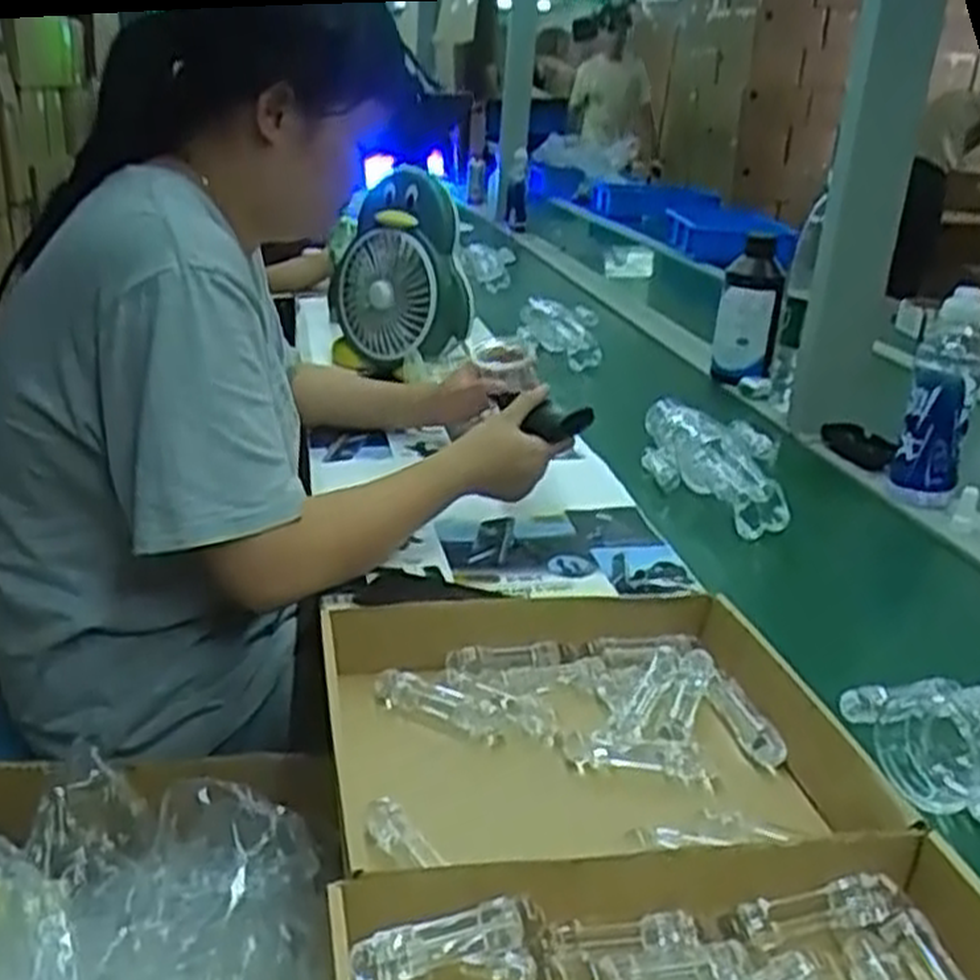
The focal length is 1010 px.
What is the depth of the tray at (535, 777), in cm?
64.7
